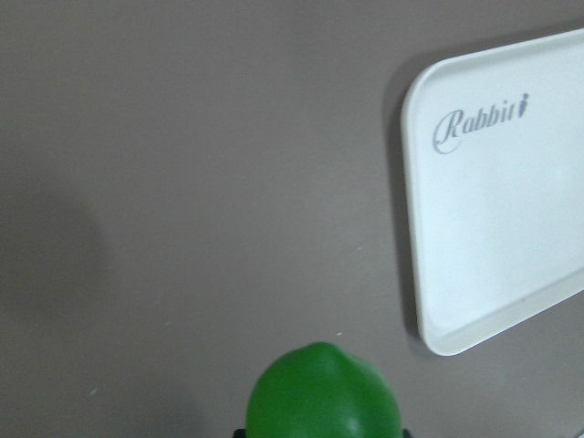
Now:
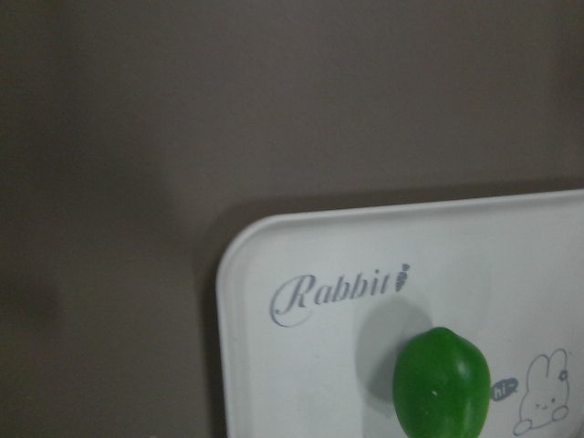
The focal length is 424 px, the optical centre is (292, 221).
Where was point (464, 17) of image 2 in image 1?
out of view
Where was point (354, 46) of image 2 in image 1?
out of view
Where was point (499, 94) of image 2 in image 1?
out of view
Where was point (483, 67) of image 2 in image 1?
out of view
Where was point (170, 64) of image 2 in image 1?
out of view
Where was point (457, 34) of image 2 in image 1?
out of view
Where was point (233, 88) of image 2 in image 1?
out of view
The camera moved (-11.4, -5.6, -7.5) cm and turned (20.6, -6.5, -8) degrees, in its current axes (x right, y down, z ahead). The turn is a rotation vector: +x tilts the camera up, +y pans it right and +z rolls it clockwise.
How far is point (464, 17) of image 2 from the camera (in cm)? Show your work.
Same point in image 1: out of view, so can't triangulate
Depth ≈ 24.1 cm
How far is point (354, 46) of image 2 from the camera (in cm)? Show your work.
Same point in image 1: out of view, so can't triangulate
Depth ≈ 22.2 cm
